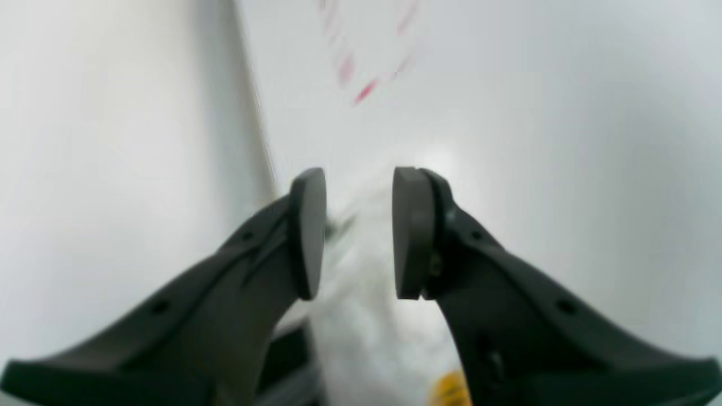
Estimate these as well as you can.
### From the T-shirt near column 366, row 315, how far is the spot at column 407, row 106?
22.6 cm

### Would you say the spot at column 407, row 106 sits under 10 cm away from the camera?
no

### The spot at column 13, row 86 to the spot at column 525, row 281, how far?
57.8 cm

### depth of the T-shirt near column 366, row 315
34.0 cm

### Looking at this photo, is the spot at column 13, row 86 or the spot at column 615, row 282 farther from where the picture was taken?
the spot at column 13, row 86

